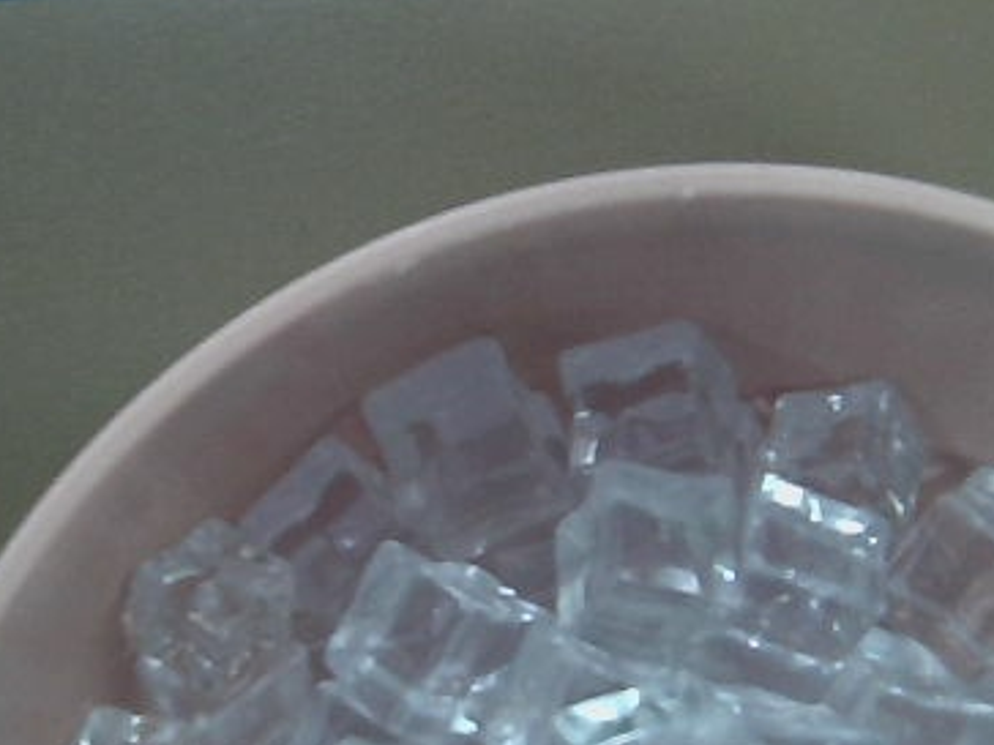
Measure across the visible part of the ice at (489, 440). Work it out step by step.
Actual span ~ 2.7 cm
Edge pixels: (393, 489), (552, 410)
Span in pixels = sqrt((552 - 393)**2 + (489 - 410)**2) = 178 px
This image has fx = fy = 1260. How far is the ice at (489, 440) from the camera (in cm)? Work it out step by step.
Distance from the camera = focal length * actual span / span in pixels = 1260 * 2.7 / 178 = 19.1 cm
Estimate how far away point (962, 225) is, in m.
0.142
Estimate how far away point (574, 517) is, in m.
0.186
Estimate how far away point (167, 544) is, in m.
0.185
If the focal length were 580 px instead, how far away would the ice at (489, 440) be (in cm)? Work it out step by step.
Distance from the camera = focal length * actual span / span in pixels = 580 * 2.7 / 178 = 8.8 cm
